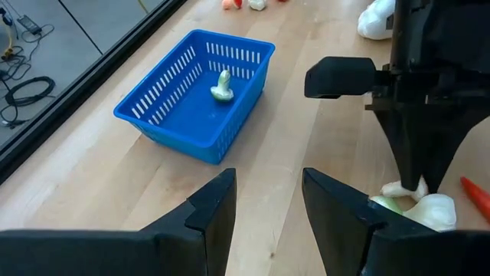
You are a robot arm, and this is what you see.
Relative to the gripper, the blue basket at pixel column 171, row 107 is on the left.
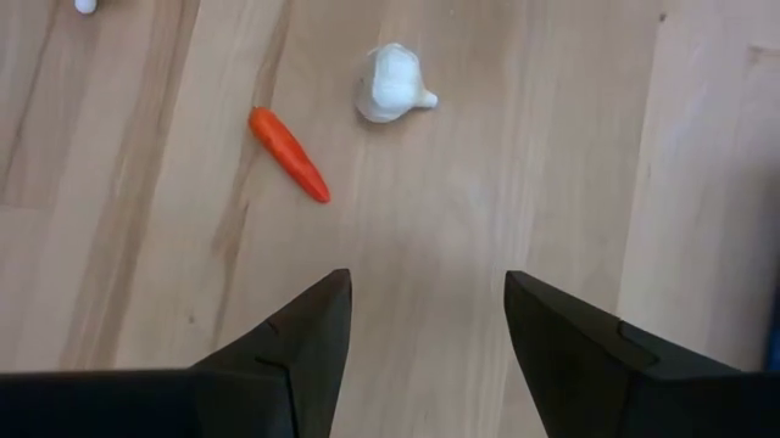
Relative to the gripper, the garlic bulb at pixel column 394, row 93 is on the left.
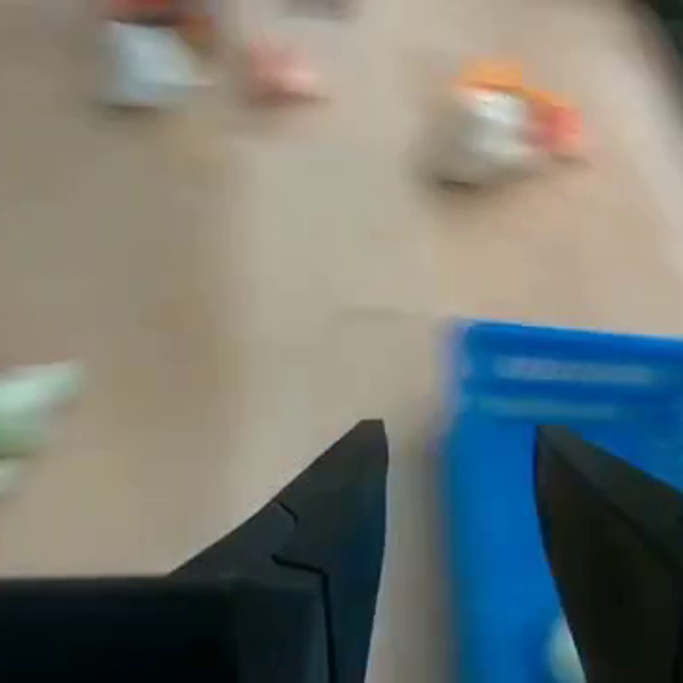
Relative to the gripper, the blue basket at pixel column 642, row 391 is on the right.
